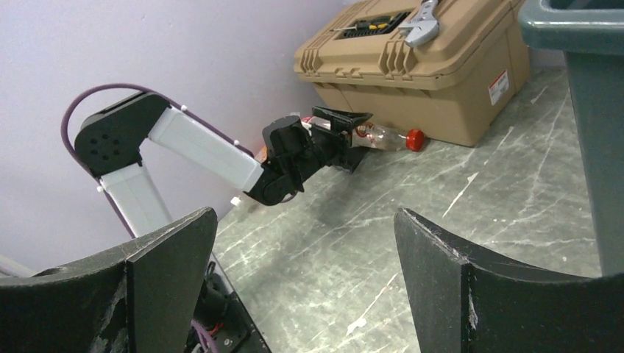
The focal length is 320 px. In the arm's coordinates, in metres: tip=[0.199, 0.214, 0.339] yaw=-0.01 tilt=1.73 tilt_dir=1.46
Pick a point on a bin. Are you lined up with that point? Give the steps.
Bin: pixel (572, 26)
Going straight down, the gripper lands: below the image
Gap right in the image ≈ 0.129 m
Gap up in the image ≈ 0.028 m
Image right, in the arm's axes = (cos(yaw), sin(yaw)) = (cos(-0.01), sin(-0.01)) = (1.000, -0.010)
Image up, in the arm's axes = (-sin(yaw), cos(yaw)) = (0.010, 1.000)
Move = gap right × image right + gap up × image up = 0.129 × (1.000, -0.010) + 0.028 × (0.010, 1.000) = (0.129, 0.027) m
Goal = tip + move = (0.199, 0.214) + (0.129, 0.027) = (0.328, 0.241) m
Length of the move = √(0.129² + 0.027²) = 0.132 m
Lined up (within 0.02 m)? 0.132 ≥ 0.02, so no
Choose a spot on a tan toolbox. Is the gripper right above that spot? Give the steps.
Tan toolbox: pixel (438, 87)
Going straight down, the gripper lands: below the image
Gap right in the image ≈ 0.112 m
Gap up in the image ≈ 0.335 m
Image right, in the arm's axes = (cos(yaw), sin(yaw)) = (cos(-0.01), sin(-0.01)) = (1.000, -0.010)
Image up, in the arm's axes = (-sin(yaw), cos(yaw)) = (0.010, 1.000)
Move = gap right × image right + gap up × image up = 0.112 × (1.000, -0.010) + 0.335 × (0.010, 1.000) = (0.115, 0.334) m
Goal = tip + move = (0.199, 0.214) + (0.115, 0.334) = (0.314, 0.548) m
Length of the move = √(0.115² + 0.334²) = 0.353 m
Lined up (within 0.02 m)? 0.353 ≥ 0.02, so no
